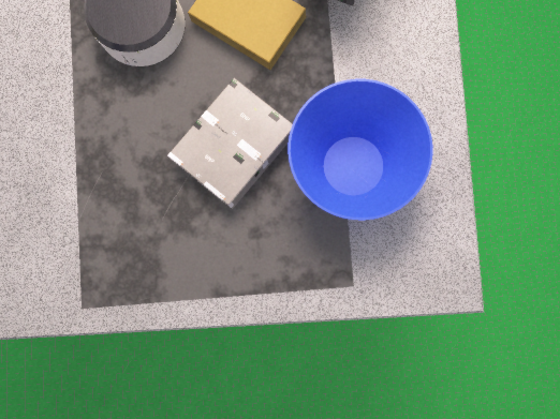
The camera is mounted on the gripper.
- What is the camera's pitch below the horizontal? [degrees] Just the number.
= 79
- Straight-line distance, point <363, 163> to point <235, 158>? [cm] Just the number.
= 11.9
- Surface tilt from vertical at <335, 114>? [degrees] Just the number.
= 30
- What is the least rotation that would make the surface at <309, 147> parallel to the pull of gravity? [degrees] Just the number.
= 30
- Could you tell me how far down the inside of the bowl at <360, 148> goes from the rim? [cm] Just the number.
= 5.2
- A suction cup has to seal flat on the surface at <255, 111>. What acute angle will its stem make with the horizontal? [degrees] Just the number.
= 90
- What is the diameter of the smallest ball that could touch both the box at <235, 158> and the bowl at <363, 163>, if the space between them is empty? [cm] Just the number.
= 2.1
